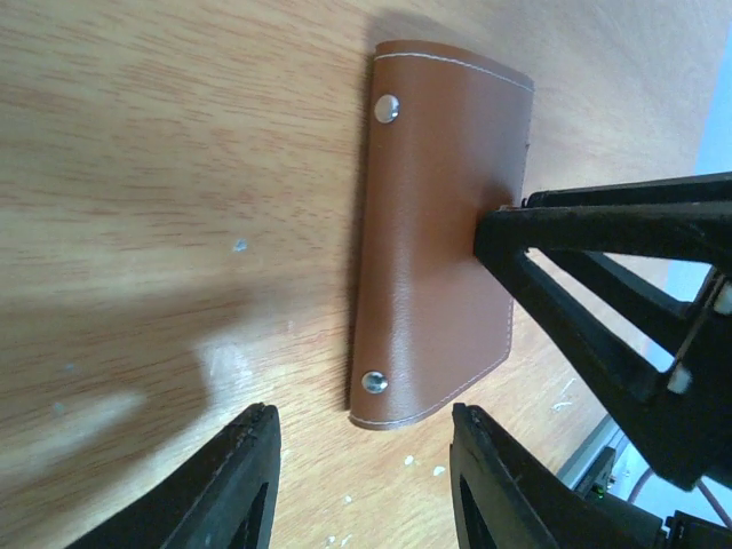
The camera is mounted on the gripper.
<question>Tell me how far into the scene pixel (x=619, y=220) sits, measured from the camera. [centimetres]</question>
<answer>10.2 centimetres.</answer>
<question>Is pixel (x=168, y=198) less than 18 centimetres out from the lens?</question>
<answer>Yes.</answer>
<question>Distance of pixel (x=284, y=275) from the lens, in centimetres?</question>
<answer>10.7 centimetres.</answer>
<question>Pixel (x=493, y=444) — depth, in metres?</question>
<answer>0.074 metres.</answer>
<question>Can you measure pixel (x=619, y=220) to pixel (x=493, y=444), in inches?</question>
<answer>2.4 inches.</answer>
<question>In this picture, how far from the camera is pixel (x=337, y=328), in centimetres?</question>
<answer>12.6 centimetres.</answer>
